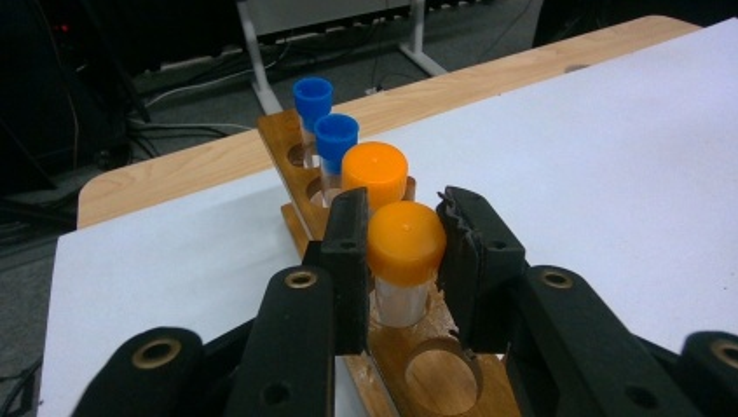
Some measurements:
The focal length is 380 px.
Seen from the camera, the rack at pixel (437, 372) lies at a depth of 0.11 m.
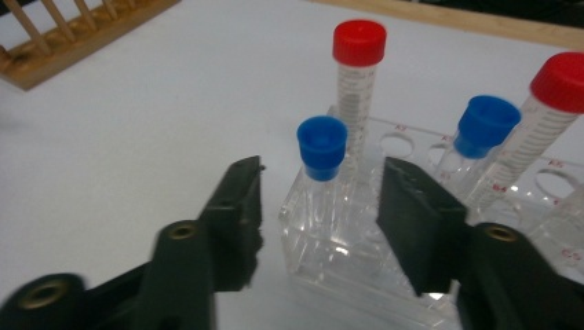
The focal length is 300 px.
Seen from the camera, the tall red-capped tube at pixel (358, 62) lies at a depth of 0.12 m.
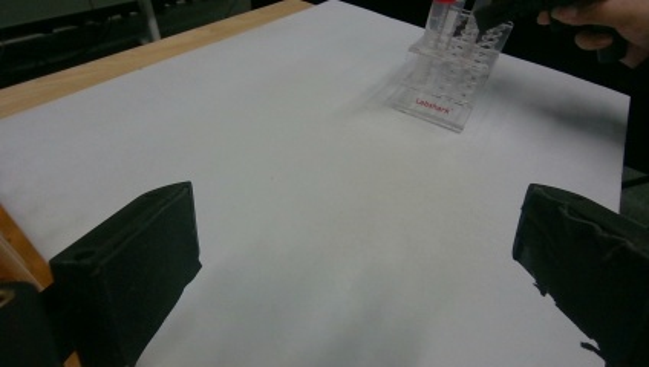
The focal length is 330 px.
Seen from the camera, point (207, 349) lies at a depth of 0.19 m.
